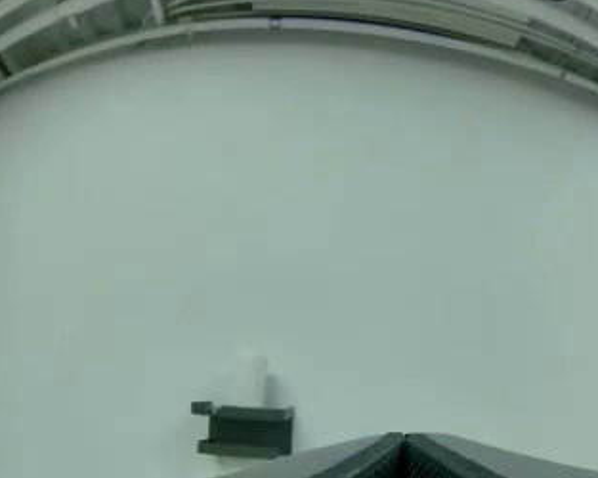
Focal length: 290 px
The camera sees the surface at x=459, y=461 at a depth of 6.2 centimeters.
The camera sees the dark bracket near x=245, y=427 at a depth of 47.5 centimeters.
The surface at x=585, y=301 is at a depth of 50.8 centimeters.
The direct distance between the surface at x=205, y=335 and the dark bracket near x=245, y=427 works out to 21.0 centimeters.
